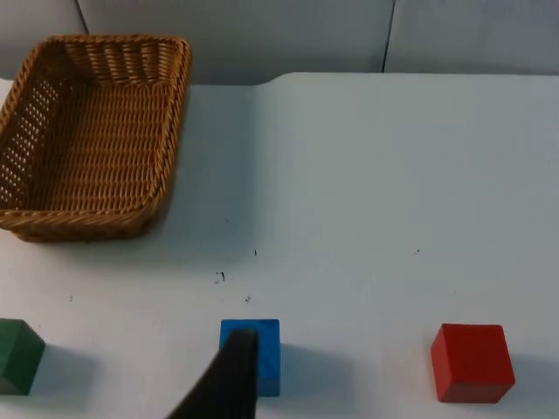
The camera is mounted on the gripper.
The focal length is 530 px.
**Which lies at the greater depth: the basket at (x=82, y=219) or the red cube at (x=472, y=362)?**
The basket

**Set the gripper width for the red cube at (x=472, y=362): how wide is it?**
6.4 cm

